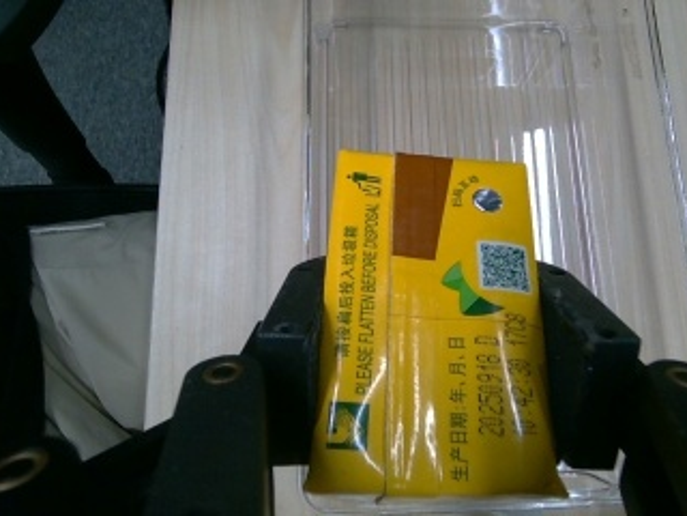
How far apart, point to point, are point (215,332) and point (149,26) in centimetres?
About 100.8 centimeters.
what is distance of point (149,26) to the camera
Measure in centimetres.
About 103.0 centimeters.
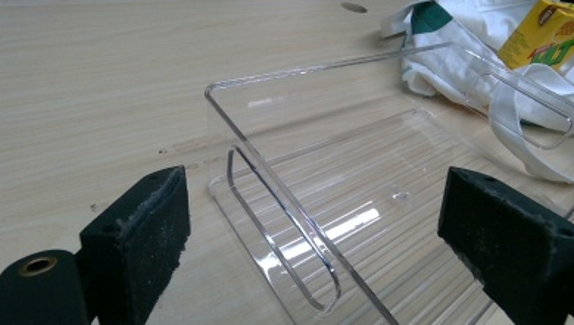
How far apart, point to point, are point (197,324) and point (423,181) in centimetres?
About 20.5 centimeters.
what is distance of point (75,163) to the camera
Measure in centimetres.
About 22.2 centimeters.
